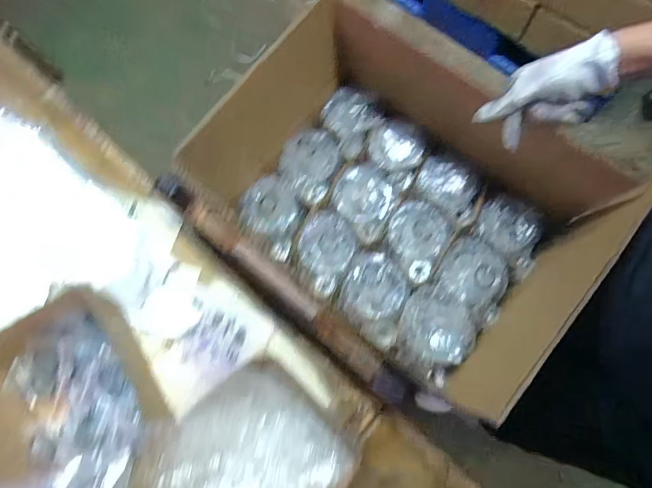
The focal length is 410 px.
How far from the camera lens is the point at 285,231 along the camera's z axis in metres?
0.700

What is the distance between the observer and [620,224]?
0.510 meters

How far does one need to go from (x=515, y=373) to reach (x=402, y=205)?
306 millimetres

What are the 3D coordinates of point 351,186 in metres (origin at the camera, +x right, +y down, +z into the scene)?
(0.044, -0.098, 0.701)

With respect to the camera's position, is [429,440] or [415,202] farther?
[415,202]

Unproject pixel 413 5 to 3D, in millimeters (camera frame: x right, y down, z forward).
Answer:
(401, -1094, 1879)

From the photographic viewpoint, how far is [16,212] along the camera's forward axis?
0.580 metres

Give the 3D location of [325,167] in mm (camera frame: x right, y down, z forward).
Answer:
(-2, -133, 718)

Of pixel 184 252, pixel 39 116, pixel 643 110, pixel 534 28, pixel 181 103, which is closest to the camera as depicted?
pixel 643 110

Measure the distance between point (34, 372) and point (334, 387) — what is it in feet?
1.200

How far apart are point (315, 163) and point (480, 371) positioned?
42.7 cm

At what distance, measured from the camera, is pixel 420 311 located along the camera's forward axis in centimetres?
62.9

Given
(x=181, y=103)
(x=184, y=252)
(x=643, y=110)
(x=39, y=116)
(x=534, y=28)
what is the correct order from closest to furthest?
(x=643, y=110) → (x=184, y=252) → (x=39, y=116) → (x=534, y=28) → (x=181, y=103)

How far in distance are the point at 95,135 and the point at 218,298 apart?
12.17 inches

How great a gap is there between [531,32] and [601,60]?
4.190 ft

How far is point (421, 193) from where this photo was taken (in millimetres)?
690

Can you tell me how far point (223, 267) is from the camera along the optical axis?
0.543 m

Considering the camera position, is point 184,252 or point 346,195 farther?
point 346,195

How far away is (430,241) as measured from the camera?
2.192ft

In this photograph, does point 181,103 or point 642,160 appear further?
point 181,103

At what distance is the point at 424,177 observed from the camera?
2.279 feet

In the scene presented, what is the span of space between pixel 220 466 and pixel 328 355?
16.9 cm

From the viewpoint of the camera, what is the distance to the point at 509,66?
1.667m
